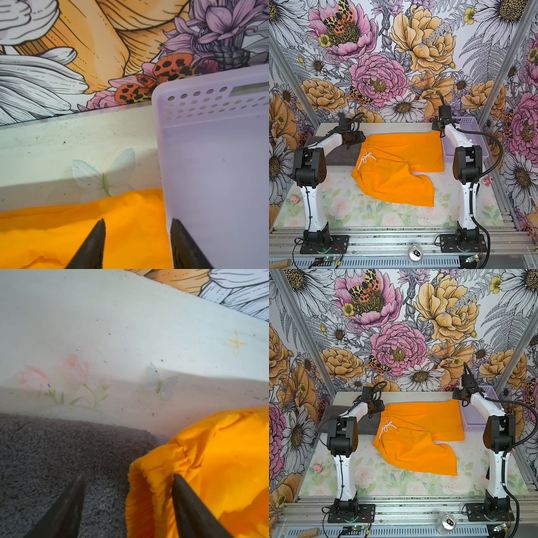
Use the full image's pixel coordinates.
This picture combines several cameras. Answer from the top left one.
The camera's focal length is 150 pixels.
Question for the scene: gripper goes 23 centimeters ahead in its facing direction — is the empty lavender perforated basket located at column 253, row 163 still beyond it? No.
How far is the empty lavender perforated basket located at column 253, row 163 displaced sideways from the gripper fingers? Right by 16 centimeters.
